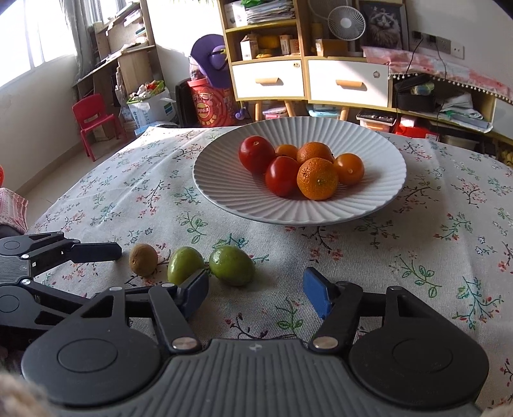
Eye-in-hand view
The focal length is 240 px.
If I'm facing the camera, should I look to my left or right of the brown kiwi to find the green fruit at 230,264?
left
Seen from the camera, does reaching the brown kiwi from its right put the hand between the green fruit at 230,264 and the brown kiwi?
yes
